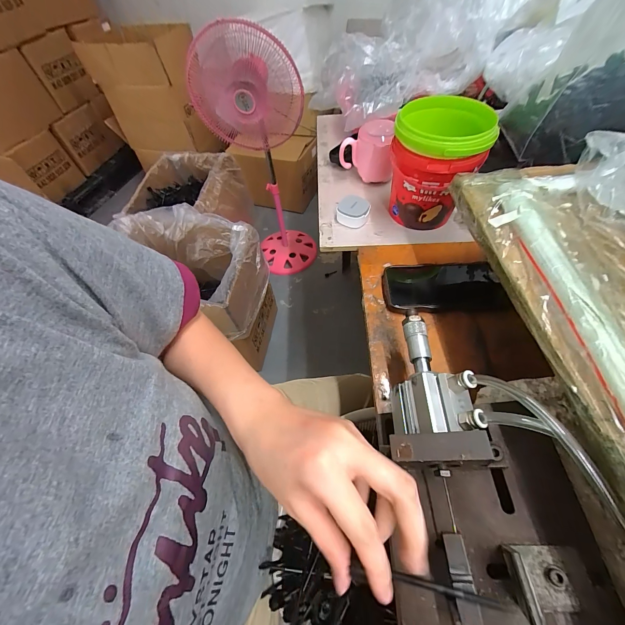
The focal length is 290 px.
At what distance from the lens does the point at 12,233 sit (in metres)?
0.146

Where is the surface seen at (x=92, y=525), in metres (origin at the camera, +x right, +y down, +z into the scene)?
(-0.105, 0.102, 0.138)

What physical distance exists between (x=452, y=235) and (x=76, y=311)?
50.9 cm

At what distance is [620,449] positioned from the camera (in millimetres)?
173

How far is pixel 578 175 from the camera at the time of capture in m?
0.301

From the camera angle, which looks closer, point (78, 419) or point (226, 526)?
point (78, 419)

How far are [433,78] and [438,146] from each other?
31.5 cm

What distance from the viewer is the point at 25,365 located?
135 millimetres

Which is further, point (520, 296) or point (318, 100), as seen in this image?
point (318, 100)

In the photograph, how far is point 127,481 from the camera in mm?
157

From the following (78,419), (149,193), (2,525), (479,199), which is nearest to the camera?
(2,525)

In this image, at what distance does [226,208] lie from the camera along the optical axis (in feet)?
3.840

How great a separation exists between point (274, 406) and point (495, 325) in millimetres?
313

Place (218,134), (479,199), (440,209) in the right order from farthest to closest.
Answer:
(218,134) > (440,209) > (479,199)

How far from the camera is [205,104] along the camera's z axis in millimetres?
880

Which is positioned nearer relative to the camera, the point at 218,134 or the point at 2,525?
the point at 2,525

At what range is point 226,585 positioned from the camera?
237 millimetres

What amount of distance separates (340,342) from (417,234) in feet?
2.458

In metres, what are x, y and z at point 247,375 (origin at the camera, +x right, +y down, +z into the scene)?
(-0.059, 0.057, 0.258)

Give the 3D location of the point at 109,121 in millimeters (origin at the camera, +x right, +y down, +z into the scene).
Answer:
(-1117, -1048, 1578)

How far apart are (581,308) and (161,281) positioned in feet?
1.114

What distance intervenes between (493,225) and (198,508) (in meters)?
0.361

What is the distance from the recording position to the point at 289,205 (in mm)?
1661
